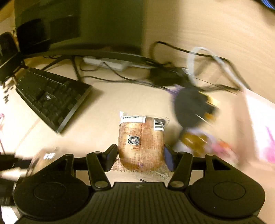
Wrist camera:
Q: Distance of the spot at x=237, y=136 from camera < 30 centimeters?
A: Yes.
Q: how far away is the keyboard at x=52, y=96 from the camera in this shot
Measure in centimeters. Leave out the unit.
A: 26.9
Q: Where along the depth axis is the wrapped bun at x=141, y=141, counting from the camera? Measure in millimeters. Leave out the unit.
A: 131
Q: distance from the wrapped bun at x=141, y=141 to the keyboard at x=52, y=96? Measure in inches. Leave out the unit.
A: 10.7
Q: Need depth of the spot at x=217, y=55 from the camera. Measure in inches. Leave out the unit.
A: 10.3
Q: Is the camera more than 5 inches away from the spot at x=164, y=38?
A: Yes.
